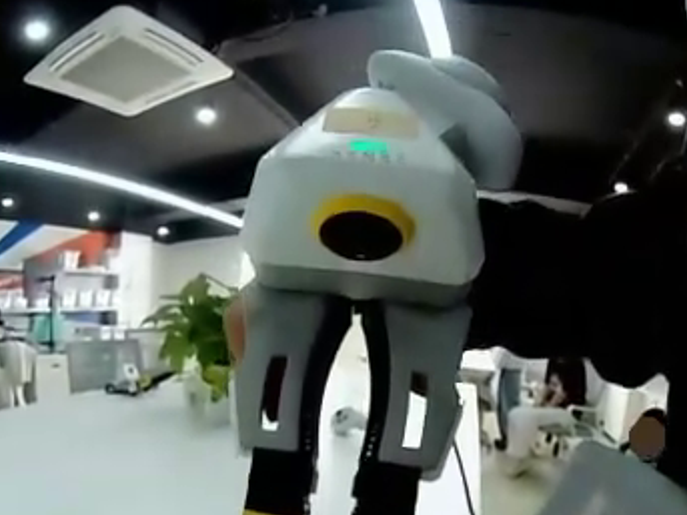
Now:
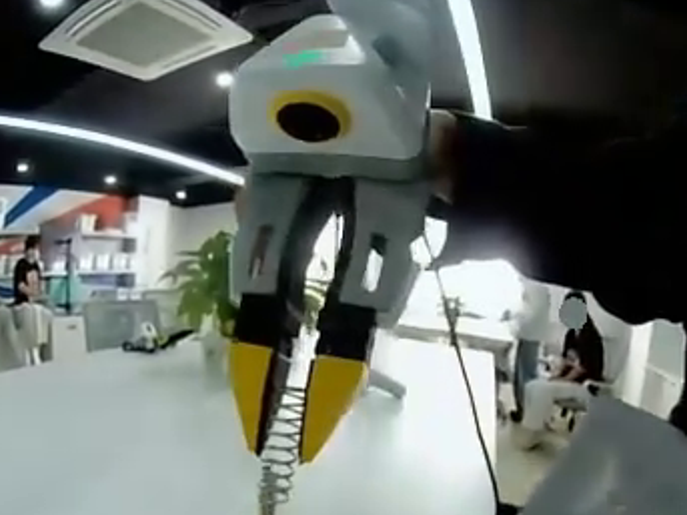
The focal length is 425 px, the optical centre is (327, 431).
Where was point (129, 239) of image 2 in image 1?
[111, 276]
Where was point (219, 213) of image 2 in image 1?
[200, 251]
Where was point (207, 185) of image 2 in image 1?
[189, 221]
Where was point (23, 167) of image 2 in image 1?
[7, 201]
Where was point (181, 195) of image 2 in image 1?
[163, 231]
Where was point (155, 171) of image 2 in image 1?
[137, 207]
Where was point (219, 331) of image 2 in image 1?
[200, 375]
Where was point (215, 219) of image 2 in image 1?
[196, 258]
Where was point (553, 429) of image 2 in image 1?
[538, 455]
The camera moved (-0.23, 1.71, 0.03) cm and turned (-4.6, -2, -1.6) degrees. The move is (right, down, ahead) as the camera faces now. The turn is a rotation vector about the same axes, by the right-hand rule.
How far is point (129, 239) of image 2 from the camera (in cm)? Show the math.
In image 1: (111, 276)
Lens distortion: too large to triangulate
Depth ~ 503.5 cm
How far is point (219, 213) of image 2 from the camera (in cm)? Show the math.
In image 1: (200, 251)
Lens distortion: too large to triangulate
Depth ~ 562.1 cm
